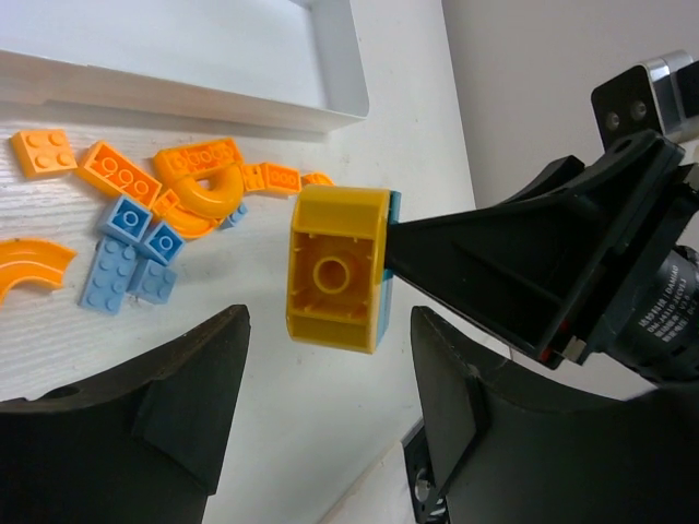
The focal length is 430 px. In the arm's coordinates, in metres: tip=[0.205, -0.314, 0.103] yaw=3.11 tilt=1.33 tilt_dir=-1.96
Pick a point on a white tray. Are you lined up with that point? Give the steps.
White tray: at (260, 62)
Where the gripper would land if lowered vertically: (304, 317)
Offset right in the picture ≈ 0.042 m, ignoring height (the point only appears left of the landing spot because of the viewpoint)
Offset up in the picture ≈ 0.180 m
Picture right, in the arm's axes = (cos(yaw), sin(yaw)) = (cos(3.11), sin(3.11)) = (-1.000, 0.032)
Picture up, in the arm's axes = (-sin(yaw), cos(yaw)) = (-0.032, -1.000)
Move = offset right × picture right + offset up × picture up = 0.042 × (-1.000, 0.032) + 0.180 × (-0.032, -1.000) = (-0.048, -0.179) m
New position = tip + move = (0.205, -0.314) + (-0.048, -0.179) = (0.157, -0.493) m
Length of the move = √((-0.048)² + (-0.179)²) = 0.185 m
Lined up (within 0.02 m)? 0.185 ≥ 0.02, so no
